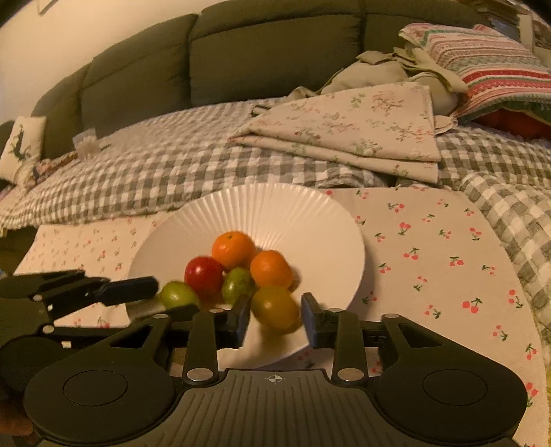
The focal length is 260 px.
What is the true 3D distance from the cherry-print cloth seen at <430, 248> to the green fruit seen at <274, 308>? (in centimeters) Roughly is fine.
Approx. 17 centimeters.
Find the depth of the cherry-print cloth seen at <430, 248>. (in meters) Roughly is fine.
Approx. 0.21 meters.
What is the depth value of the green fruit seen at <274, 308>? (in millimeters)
Approx. 144 millimeters.
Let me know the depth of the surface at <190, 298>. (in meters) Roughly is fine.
Approx. 0.18 meters.
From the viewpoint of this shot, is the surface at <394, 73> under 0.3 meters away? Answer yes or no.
No.
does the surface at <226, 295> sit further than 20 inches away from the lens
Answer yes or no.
No.
